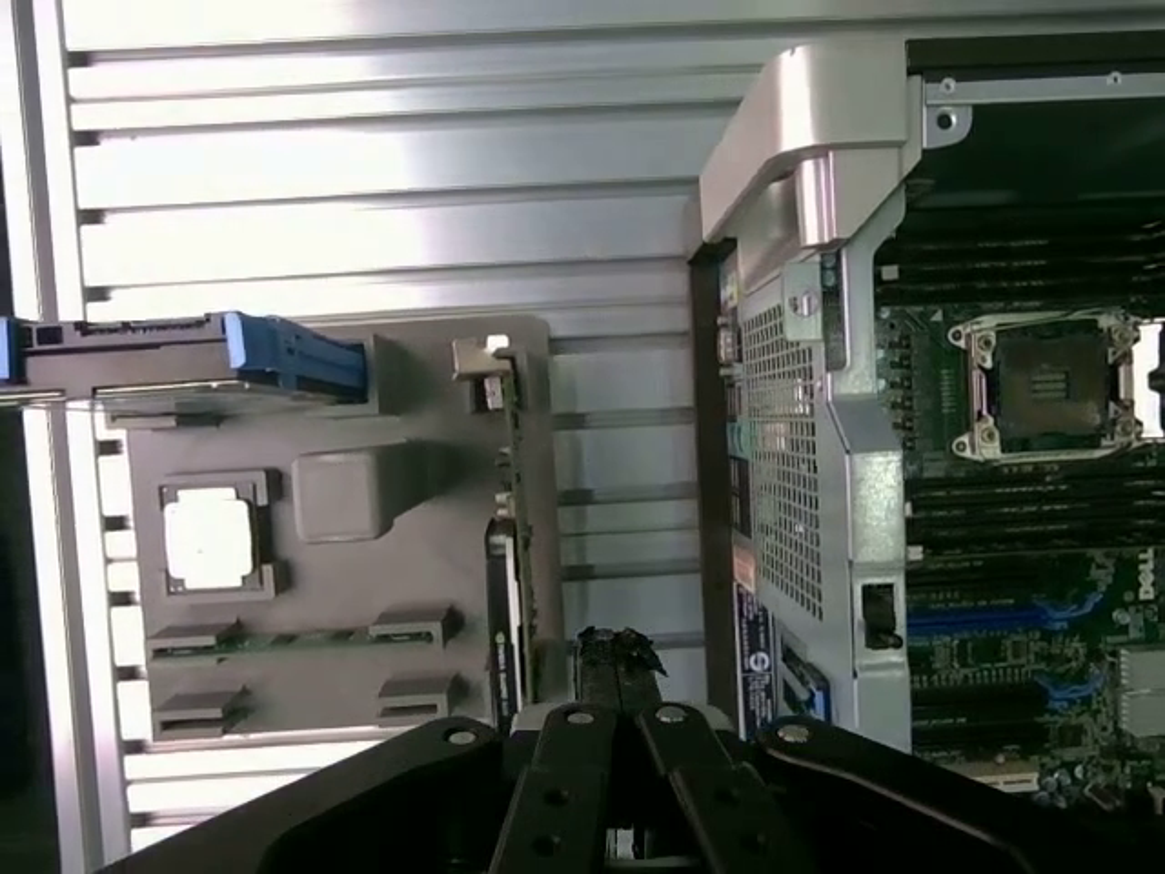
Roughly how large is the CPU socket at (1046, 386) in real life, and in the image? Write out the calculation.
Real span ≈ 8.8 cm
Endpoints: (969, 389), (1149, 384)
Span in pixels = √((1149 - 969)² + (389 - 384)²) = 180 px
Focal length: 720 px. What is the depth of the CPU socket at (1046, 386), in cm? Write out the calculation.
Depth = focal length × real span / span in pixels = 720 × 8.8 / 180 = 35.2 cm
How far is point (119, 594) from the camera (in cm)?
37.7
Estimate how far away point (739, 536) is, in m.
0.34
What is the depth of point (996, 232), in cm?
35.5
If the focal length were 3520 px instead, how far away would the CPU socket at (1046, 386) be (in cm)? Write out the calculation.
Depth = focal length × real span / span in pixels = 3520 × 8.8 / 180 = 172.1 cm
